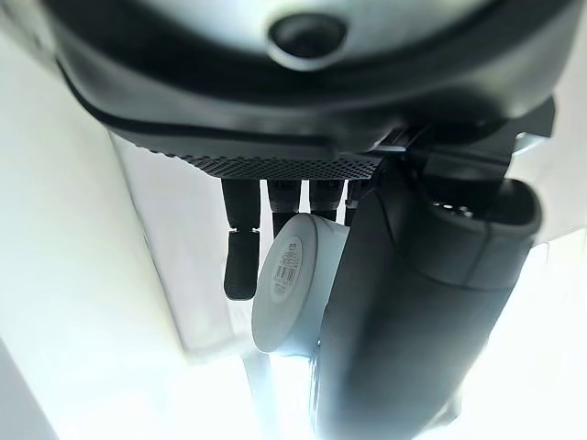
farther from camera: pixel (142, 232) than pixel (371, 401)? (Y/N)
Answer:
Y
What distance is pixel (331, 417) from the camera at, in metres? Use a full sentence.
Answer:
The camera is separated from pixel (331, 417) by 0.088 m.
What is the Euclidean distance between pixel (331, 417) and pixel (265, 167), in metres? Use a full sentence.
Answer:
The distance of pixel (331, 417) from pixel (265, 167) is about 0.084 m.
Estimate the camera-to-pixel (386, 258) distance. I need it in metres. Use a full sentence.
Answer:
Pixel (386, 258) is at a depth of 0.064 m.
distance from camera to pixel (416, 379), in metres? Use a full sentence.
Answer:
Looking through the camera, pixel (416, 379) is about 0.075 m away.
